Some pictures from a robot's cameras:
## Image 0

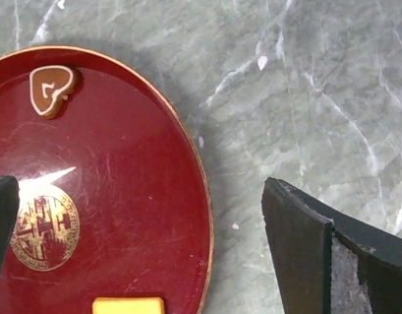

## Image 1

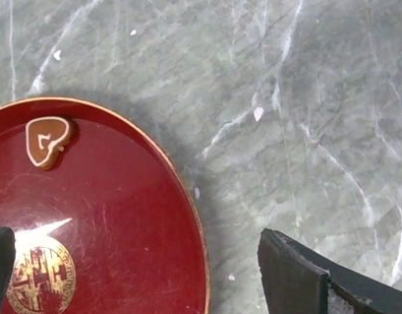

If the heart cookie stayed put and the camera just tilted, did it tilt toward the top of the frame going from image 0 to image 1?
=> yes
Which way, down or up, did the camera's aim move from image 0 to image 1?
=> up
